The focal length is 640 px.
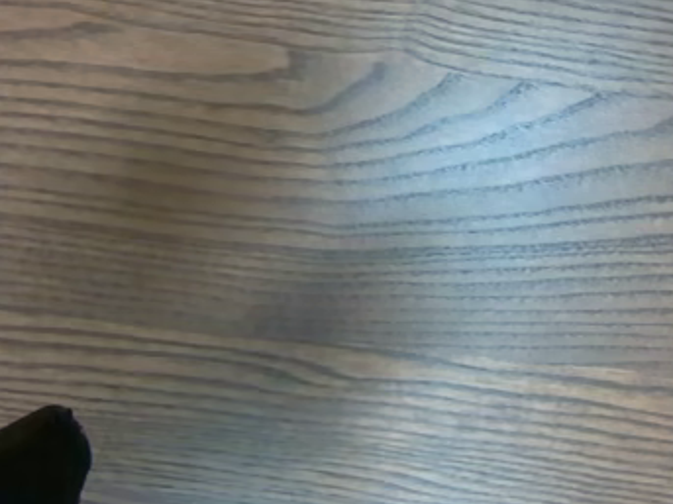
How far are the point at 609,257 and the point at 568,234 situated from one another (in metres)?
0.021

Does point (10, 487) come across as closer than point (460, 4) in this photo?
Yes

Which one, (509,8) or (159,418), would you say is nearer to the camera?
(509,8)

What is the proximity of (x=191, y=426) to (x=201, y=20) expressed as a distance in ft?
0.558

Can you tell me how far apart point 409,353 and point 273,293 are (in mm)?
63

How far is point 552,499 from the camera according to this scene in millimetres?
283

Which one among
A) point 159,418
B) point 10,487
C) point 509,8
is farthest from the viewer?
point 159,418

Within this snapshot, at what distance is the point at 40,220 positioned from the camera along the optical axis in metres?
0.271

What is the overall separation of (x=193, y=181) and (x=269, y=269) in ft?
0.159

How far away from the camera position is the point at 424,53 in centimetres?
26.1

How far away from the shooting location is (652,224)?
0.878ft

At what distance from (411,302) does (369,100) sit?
0.087 m

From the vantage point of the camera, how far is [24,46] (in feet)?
0.865

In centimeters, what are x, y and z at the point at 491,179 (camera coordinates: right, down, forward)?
(6.6, -3.1, 26.6)

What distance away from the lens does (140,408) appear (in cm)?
28.0

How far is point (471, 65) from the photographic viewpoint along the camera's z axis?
0.261 m

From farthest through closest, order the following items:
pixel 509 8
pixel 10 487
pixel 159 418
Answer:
1. pixel 159 418
2. pixel 509 8
3. pixel 10 487

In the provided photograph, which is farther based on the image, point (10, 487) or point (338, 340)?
point (338, 340)

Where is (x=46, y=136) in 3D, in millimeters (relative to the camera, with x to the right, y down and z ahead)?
(-118, -48, 268)

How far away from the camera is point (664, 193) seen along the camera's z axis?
266 millimetres

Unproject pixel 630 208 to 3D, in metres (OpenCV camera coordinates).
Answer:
(0.128, -0.019, 0.267)

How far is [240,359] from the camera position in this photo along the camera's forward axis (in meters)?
0.277

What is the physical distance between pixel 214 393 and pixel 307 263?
2.67 inches
